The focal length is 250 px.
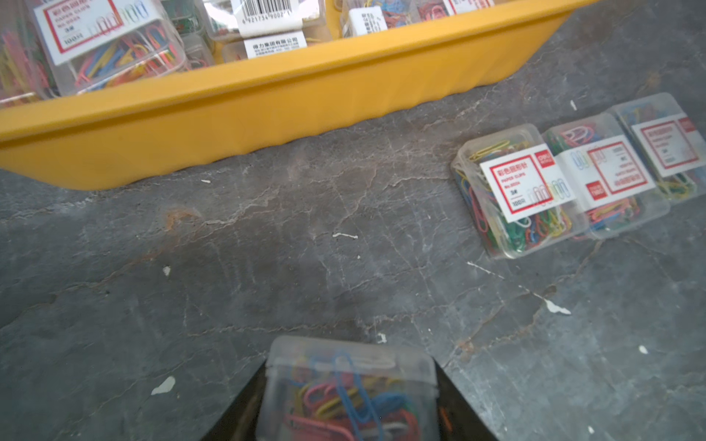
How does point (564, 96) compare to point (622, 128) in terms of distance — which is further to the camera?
point (564, 96)

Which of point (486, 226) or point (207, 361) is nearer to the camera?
point (207, 361)

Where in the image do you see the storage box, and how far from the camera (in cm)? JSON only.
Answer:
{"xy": [267, 106], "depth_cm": 11.2}

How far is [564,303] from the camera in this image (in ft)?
0.499

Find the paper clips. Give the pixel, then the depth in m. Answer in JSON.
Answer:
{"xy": [107, 49], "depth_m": 0.111}

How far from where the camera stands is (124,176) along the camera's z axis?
0.127 metres

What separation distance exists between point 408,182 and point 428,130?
0.140 feet

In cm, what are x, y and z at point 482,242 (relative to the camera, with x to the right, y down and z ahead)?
(8.4, 1.2, 15.8)

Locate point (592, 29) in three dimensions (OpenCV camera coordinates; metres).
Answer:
(0.214, -0.160, 0.218)

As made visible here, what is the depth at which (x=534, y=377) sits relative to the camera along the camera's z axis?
0.457 ft

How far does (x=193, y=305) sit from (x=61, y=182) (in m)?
0.081

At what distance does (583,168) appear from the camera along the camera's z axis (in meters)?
0.148

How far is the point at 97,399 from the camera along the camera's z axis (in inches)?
4.73

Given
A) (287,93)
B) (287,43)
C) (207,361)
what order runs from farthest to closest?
(287,43)
(207,361)
(287,93)

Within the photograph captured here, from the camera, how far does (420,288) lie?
147mm

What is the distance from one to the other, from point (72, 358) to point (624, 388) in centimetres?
30.0

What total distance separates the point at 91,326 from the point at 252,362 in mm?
85

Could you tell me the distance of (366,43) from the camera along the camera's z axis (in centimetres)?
9.6

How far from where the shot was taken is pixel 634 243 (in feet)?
0.549
